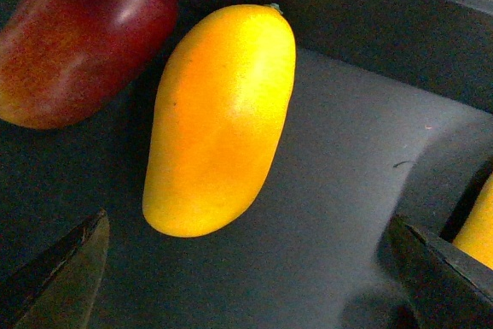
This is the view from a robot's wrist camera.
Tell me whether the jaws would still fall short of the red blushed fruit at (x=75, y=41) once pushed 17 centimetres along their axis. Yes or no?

No.

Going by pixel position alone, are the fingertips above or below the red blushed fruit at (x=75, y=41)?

Below.

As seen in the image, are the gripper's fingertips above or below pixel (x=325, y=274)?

Above.

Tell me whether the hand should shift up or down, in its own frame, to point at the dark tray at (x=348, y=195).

Down.

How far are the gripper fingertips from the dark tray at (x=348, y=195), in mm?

108 millimetres.

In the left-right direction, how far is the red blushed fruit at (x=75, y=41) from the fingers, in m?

0.073 metres left.

